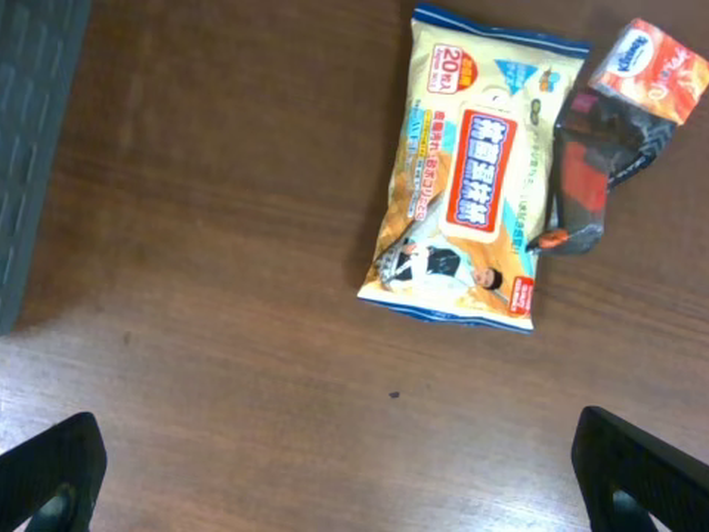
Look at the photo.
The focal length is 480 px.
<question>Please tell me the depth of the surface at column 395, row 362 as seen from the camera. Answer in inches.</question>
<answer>15.1 in</answer>
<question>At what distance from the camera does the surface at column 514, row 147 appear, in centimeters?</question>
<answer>35.7 cm</answer>
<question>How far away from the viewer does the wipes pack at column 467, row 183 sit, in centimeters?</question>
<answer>35.1 cm</answer>
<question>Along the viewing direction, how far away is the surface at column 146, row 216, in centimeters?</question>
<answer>37.2 cm</answer>
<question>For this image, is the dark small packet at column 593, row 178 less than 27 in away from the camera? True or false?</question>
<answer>True</answer>
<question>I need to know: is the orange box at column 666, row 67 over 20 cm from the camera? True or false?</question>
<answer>True</answer>
